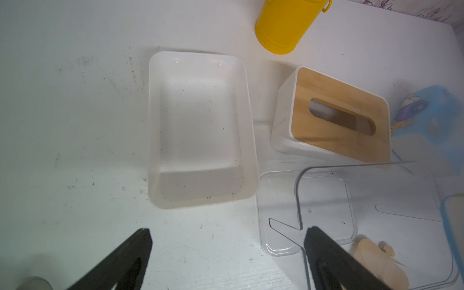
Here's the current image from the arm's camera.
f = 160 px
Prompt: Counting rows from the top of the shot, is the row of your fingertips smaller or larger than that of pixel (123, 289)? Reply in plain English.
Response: The row number is smaller for the fingertips.

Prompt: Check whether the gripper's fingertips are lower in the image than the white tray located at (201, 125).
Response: Yes.

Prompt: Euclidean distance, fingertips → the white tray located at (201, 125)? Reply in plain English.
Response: The white tray located at (201, 125) lies roughly 18.2cm from the fingertips.

